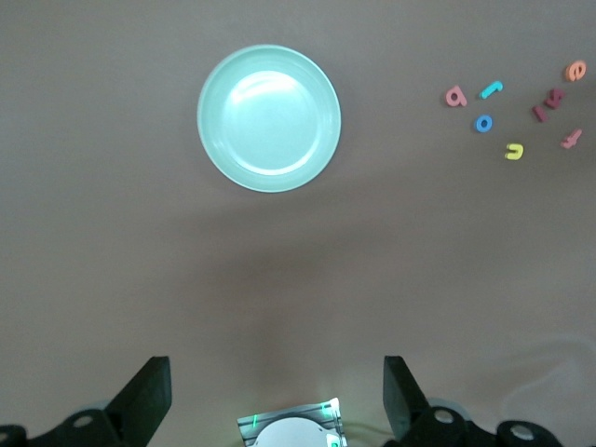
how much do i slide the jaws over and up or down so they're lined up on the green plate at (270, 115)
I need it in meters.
left: 0.034 / up: 0.191

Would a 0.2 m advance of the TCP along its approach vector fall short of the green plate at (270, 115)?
yes

